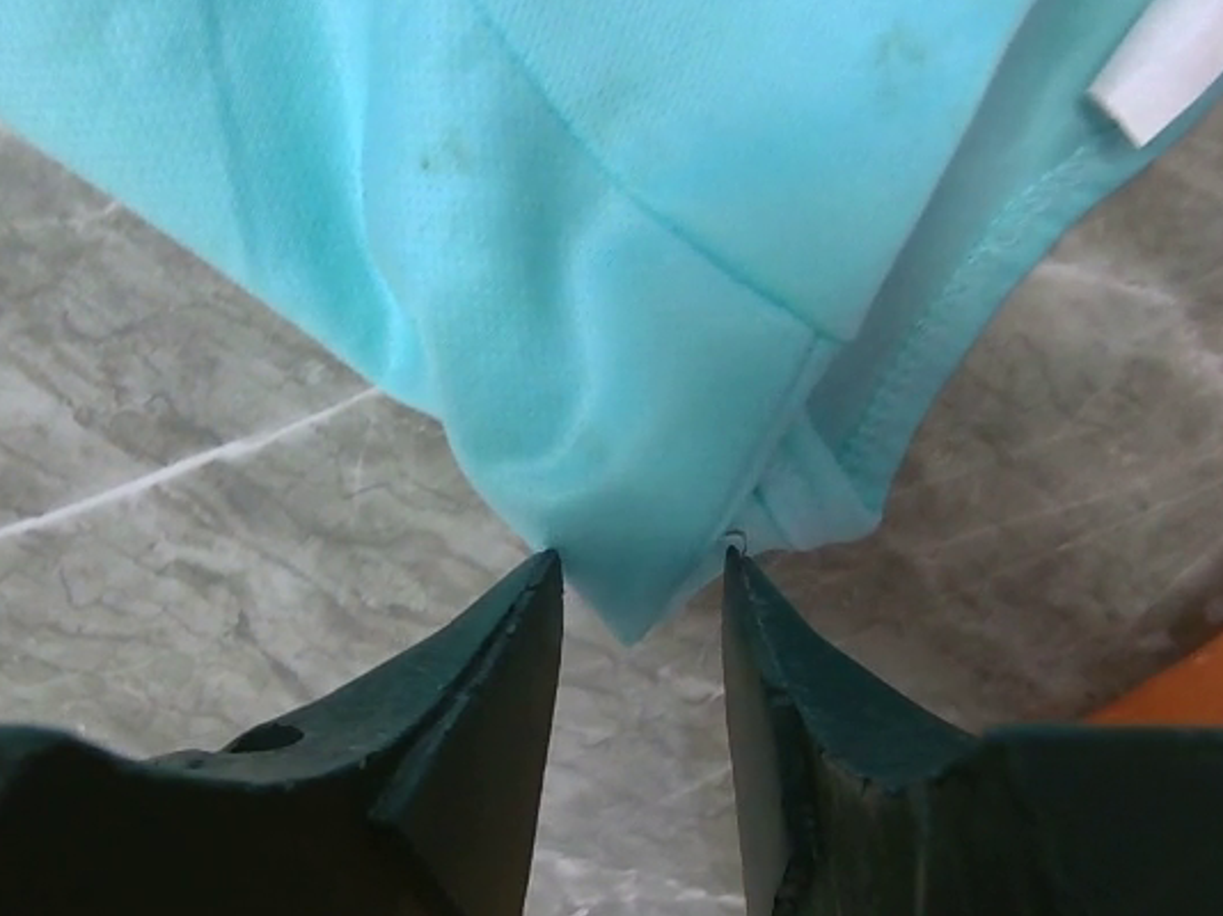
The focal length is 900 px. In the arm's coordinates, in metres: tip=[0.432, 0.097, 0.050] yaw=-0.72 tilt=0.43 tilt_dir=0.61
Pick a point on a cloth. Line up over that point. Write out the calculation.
Cloth: pixel (665, 202)
Going straight down, the gripper lands at: (637, 571)
Offset right in the picture ≈ 0.005 m
Offset up in the picture ≈ 0.059 m
Picture right, in the arm's axes = (cos(yaw), sin(yaw)) = (cos(-0.72), sin(-0.72)) = (0.752, -0.659)
Picture up, in the arm's axes = (-sin(yaw), cos(yaw)) = (0.659, 0.752)
Move = offset right * picture right + offset up * picture up = 0.005 * (0.752, -0.659) + 0.059 * (0.659, 0.752) = (0.043, 0.041) m
Goal = tip + move = (0.432, 0.097) + (0.043, 0.041) = (0.475, 0.138) m
Distance to move = sqrt(0.043^2 + 0.041^2) = 0.059 m
Lined up before the move (within 0.02 m)? 0.059 >= 0.02, so no
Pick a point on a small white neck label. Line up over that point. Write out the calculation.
Small white neck label: pixel (1198, 26)
Going straight down, the gripper lands at: (637, 571)
Offset right in the picture ≈ 0.090 m
Offset up in the picture ≈ 0.081 m
Picture right, in the arm's axes = (cos(yaw), sin(yaw)) = (cos(-0.72), sin(-0.72)) = (0.752, -0.659)
Picture up, in the arm's axes = (-sin(yaw), cos(yaw)) = (0.659, 0.752)
Move = offset right * picture right + offset up * picture up = 0.090 * (0.752, -0.659) + 0.081 * (0.659, 0.752) = (0.121, 0.002) m
Goal = tip + move = (0.432, 0.097) + (0.121, 0.002) = (0.553, 0.099) m
Distance to move = sqrt(0.121^2 + 0.002^2) = 0.121 m
Lined up before the move (within 0.02 m)? 0.121 >= 0.02, so no
